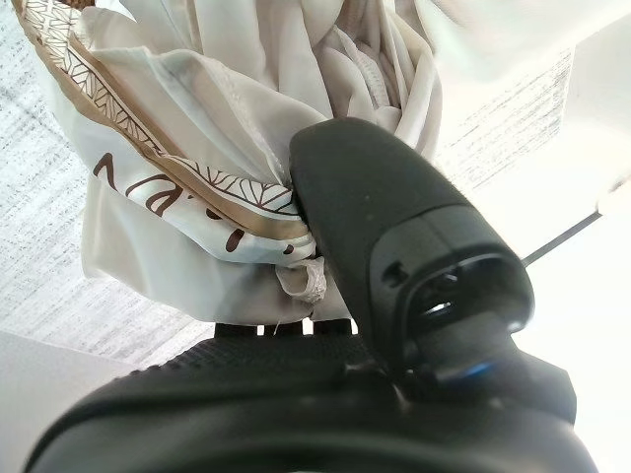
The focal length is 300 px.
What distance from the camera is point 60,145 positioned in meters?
0.737

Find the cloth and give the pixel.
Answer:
(197, 186)
